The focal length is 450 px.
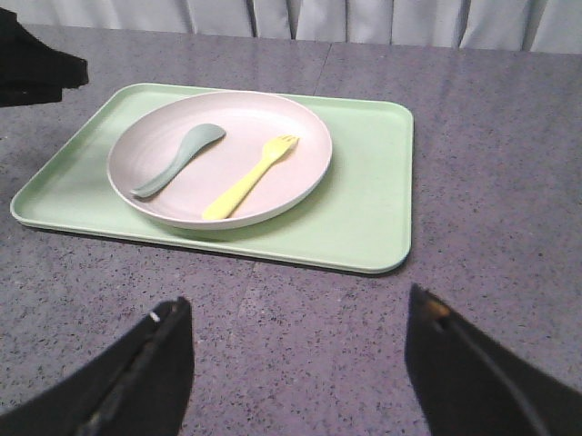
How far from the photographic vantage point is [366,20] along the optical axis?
0.699 meters

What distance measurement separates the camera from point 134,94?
60.0 centimetres

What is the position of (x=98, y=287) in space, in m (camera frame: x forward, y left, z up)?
(0.374, 0.157, -0.066)

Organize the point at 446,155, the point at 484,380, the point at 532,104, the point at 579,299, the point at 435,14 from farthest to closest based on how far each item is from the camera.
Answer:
1. the point at 435,14
2. the point at 532,104
3. the point at 446,155
4. the point at 579,299
5. the point at 484,380

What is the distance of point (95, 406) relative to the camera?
69mm

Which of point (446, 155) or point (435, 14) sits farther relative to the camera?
point (435, 14)

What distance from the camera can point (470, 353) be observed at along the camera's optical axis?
3.24 inches

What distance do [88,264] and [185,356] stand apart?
320 mm

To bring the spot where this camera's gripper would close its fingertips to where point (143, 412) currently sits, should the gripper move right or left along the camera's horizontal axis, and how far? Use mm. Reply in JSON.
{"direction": "left", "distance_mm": 30}

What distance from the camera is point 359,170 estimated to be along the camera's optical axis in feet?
1.533

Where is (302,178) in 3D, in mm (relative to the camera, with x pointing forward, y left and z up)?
(454, -14, 30)

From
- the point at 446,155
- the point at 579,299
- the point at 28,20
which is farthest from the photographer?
the point at 28,20

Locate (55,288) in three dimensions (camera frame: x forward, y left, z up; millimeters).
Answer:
(375, 193, -67)

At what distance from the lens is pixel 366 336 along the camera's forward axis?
33.2 cm

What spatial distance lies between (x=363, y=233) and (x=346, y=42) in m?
0.430

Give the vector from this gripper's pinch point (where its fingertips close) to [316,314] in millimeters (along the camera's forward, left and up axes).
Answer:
(230, -19, -51)

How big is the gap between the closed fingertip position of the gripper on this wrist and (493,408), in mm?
54

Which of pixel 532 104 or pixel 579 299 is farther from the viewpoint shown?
pixel 532 104

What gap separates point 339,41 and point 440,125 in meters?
0.276

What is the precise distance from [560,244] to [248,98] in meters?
0.356

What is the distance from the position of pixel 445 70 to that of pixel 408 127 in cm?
18.1

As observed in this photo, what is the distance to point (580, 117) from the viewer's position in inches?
21.06

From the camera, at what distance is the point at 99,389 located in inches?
2.93

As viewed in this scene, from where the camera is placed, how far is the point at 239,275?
1.239 feet

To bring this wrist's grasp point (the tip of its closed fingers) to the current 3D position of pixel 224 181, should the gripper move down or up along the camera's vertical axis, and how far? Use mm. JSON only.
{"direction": "up", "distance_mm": 59}

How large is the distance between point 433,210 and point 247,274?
0.611 ft

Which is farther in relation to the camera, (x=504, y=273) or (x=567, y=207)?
(x=567, y=207)
